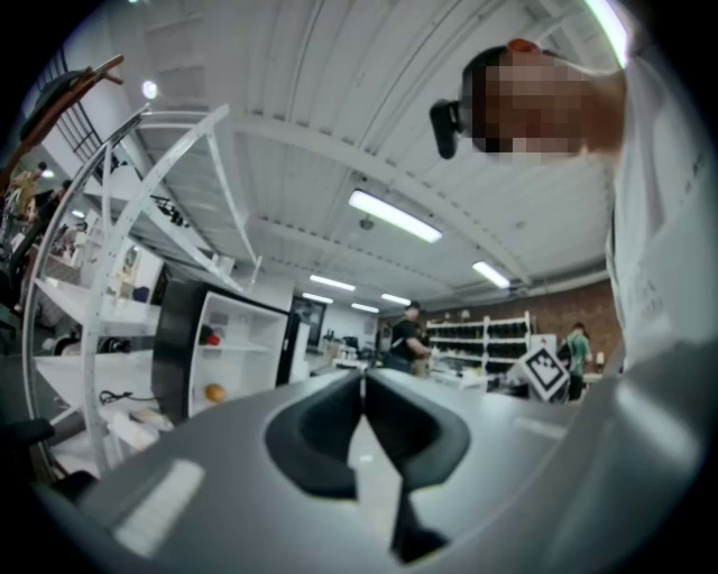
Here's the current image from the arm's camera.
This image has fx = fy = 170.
Operator: I want the one farther from the camera, the spot at pixel (476,381) or the fridge at (229,354).
Robot: the spot at pixel (476,381)
Operator: Less than 200 cm from the camera: is that where the spot at pixel (385,305) is?
Robot: no
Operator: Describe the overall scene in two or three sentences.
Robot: This is a fisheye view of a busy indoor workspace, with a gripper's dark jaws in the foreground and a person in a light top close by on the right. On the left are a metal shelving rack and an open dark cabinet with a white interior holding a few items. Other people stand further back near white shelves and a brick-coloured wall, under long ceiling lights.
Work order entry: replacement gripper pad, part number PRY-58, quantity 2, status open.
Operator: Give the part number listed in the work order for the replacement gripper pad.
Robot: The part number listed is PRY-58.
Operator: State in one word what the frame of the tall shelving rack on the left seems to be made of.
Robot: Metal
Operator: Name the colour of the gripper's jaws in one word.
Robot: Black
